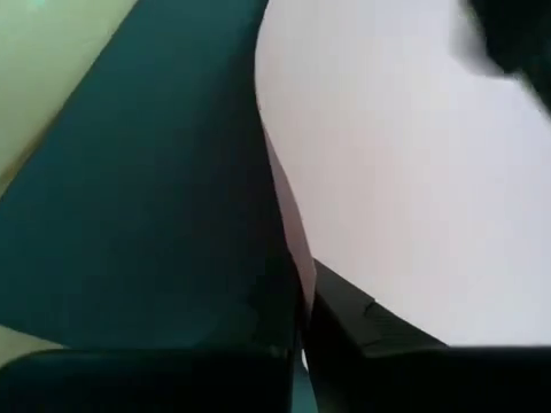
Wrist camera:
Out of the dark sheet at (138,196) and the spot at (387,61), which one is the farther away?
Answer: spot at (387,61)
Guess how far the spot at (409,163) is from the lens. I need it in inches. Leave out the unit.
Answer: 7.0
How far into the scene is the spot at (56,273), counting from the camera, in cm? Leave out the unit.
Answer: 8.8
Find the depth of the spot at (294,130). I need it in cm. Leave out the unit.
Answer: 14.0
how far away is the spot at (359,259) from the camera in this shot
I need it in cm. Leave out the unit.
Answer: 15.0
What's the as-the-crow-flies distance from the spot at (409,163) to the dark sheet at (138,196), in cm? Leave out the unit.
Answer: 12.8
